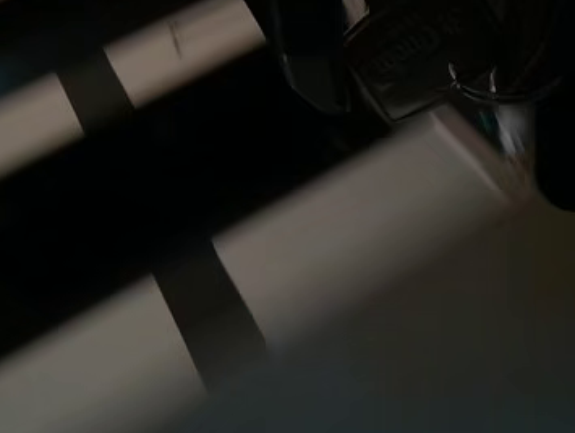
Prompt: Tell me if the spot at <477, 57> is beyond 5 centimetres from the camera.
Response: yes

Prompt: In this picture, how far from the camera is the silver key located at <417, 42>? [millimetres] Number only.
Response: 97

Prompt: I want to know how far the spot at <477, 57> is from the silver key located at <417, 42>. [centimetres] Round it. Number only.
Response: 1

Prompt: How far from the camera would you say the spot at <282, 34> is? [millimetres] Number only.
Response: 77

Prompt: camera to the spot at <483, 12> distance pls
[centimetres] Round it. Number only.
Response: 9

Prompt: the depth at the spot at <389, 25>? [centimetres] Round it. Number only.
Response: 10

